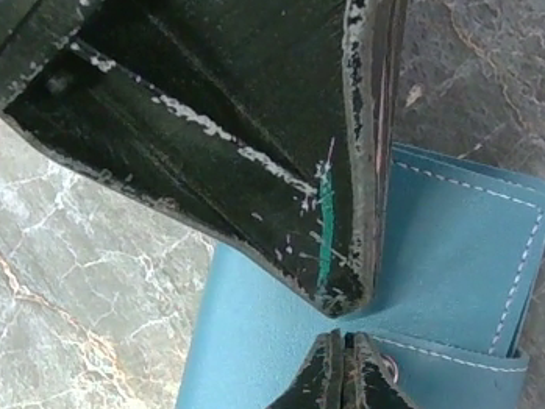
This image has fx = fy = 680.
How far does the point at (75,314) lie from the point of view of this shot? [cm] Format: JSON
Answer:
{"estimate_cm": 18.8}
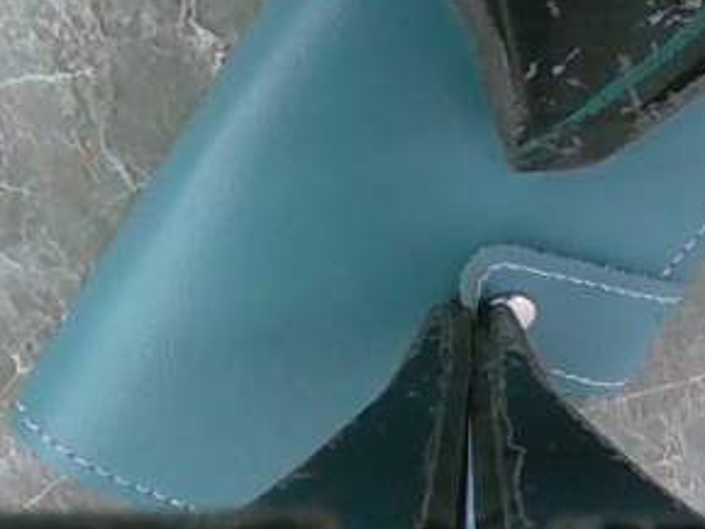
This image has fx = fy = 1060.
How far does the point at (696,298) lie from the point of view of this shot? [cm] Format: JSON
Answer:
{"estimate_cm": 18.6}
